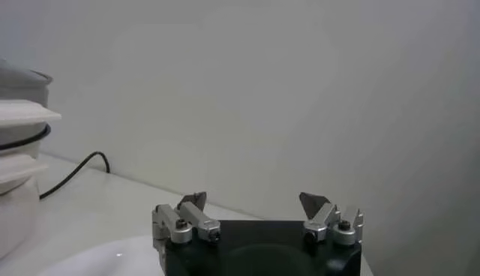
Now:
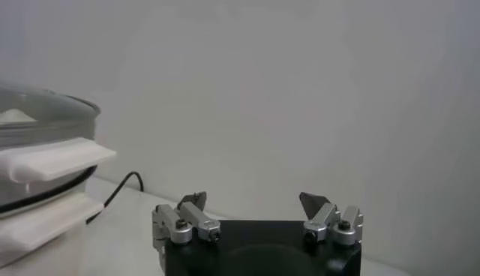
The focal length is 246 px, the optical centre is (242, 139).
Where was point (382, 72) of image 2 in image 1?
[334, 60]
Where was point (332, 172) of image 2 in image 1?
[289, 155]
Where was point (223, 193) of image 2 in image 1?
[187, 174]
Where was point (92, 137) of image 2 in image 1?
[42, 102]
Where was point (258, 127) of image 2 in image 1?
[220, 111]
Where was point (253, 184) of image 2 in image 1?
[215, 166]
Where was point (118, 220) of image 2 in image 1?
[78, 197]
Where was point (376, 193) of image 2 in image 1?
[328, 175]
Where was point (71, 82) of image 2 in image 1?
[37, 63]
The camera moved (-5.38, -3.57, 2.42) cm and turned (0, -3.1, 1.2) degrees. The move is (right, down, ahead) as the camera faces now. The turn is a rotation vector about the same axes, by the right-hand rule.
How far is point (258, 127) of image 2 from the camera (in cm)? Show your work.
Same point in image 1: (220, 111)
Lens distortion: small
Without the rotation = (220, 111) rotated by (0, 3.1, -1.2) degrees = (233, 111)
Shift in x = 233 - 258 = -25 px
Pixels from centre = 233 - 242 = -9 px
Depth = (focal length · move right - pixels from centre · move ahead) / shift = (246 · (-5.38) - (-9) · 2.42) / (-25) = (-1323.48 - (-21.78)) / (-25) = -1301.7 / (-25) = 52.1 cm
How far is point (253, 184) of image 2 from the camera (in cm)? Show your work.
Same point in image 1: (215, 166)
Lens distortion: small
Without the rotation = (215, 166) rotated by (0, 3.1, -1.2) degrees = (229, 166)
Shift in x = 229 - 253 = -24 px
Pixels from centre = 229 - 242 = -13 px
Depth = (focal length · move right - pixels from centre · move ahead) / shift = (246 · (-5.38) - (-13) · 2.42) / (-24) = (-1323.48 - (-31.46)) / (-24) = -1292.02 / (-24) = 53.8 cm
